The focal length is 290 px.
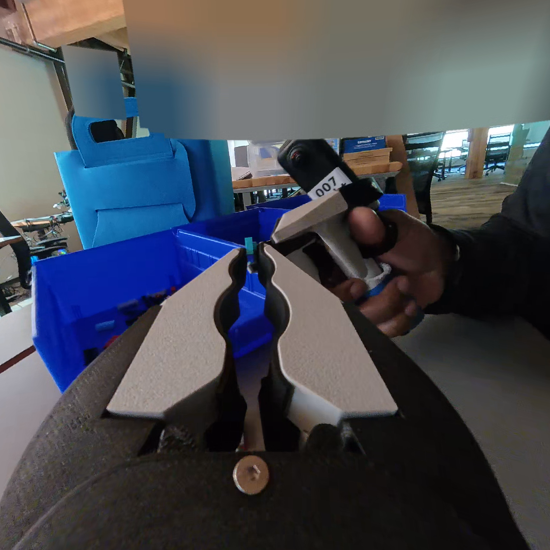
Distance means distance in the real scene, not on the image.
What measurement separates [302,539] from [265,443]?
0.191m

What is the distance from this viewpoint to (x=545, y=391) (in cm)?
25.0

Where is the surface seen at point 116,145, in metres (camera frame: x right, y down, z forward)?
(-0.302, -0.244, 0.524)

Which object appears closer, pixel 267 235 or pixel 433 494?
pixel 433 494

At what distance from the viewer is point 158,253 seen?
486 mm

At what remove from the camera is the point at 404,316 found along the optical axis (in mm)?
244

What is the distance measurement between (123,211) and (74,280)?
20.8cm

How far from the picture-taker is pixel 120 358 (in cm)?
7.3

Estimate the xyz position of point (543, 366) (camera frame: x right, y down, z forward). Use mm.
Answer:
(234, 81, 276)

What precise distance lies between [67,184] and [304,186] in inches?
20.93

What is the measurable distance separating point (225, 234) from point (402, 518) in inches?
22.89

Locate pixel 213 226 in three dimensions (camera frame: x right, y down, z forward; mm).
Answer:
(-128, -97, 575)

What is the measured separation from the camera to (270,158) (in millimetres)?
1674

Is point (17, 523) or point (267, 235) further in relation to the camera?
point (267, 235)

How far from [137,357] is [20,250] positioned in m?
2.736

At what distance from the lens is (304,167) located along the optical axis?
0.940 feet

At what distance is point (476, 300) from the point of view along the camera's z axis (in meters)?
0.331

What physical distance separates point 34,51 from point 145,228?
4.999m

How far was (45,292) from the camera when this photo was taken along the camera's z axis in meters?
0.324

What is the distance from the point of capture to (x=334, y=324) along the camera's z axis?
0.089m
